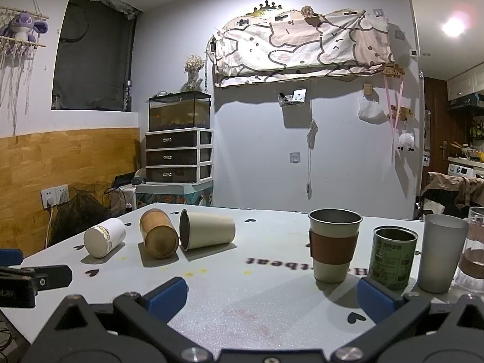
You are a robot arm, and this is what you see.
Prompt: With the gripper camera fixed, should the wooden cup near 159,234 be shifted right or left to centre it horizontally? Answer in JSON.
Response: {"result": "right"}

Prompt: If a person carried the beige cup near 206,230 to the grey tumbler, would they be moving it farther from the camera or closer to the camera? Answer in JSON.
Response: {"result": "closer"}

Prompt: To get the sleeved metal cup near 334,250 over to the wooden cup near 159,234, would it have to go right or left in the image? Answer in JSON.
Response: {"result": "left"}

Prompt: Horizontally in the photo, is the path from the beige cup near 206,230 to the white cup near 104,237 to the right or to the left? Answer in JSON.
Response: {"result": "left"}

Prompt: So the gripper opens to 0.16 m. Is the sleeved metal cup near 334,250 too wide for it? Answer in JSON.
Response: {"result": false}

Prompt: Should the grey tumbler go left or right if it is to be horizontally centred in this photo? Answer in JSON.
Response: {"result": "left"}

